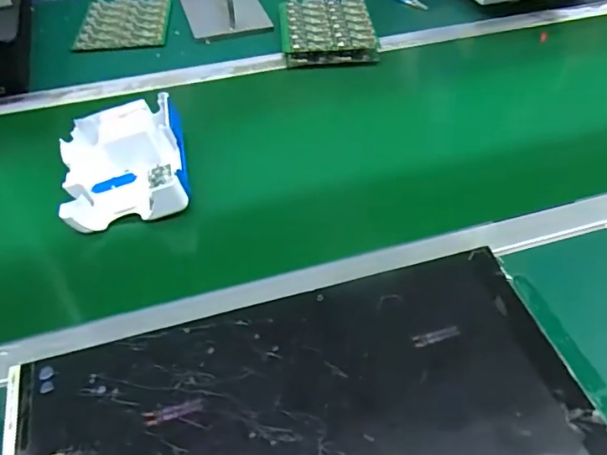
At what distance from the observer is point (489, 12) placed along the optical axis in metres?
0.928

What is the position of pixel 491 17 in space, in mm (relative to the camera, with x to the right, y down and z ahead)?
(342, -383, 926)

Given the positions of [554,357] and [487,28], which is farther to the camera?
[487,28]

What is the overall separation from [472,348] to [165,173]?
0.408m

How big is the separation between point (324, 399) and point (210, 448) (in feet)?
0.339

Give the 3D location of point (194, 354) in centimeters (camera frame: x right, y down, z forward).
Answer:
(-10.2, 11.8, 49.3)

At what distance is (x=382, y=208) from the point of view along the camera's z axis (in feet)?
4.059

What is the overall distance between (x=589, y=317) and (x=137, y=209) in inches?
20.08

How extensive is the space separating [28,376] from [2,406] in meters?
0.031

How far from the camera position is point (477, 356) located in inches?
19.34

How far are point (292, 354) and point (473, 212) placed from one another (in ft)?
2.679

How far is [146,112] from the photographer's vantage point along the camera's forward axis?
65.7 centimetres

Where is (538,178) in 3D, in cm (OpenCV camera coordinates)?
(51.5, -10.8, 111.9)

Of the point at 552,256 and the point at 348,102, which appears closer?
the point at 552,256

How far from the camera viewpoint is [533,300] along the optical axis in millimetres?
534

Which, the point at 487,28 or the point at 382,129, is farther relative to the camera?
the point at 382,129

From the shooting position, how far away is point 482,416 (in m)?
0.453

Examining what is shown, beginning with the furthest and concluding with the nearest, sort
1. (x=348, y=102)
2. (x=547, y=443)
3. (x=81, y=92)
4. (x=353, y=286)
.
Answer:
(x=348, y=102)
(x=81, y=92)
(x=353, y=286)
(x=547, y=443)

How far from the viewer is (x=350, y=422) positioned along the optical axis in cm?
45.3

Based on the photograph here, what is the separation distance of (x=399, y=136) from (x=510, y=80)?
0.265m

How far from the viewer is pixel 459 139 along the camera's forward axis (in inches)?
46.15

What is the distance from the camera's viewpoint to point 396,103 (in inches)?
47.02

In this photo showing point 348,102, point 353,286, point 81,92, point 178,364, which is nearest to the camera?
point 178,364
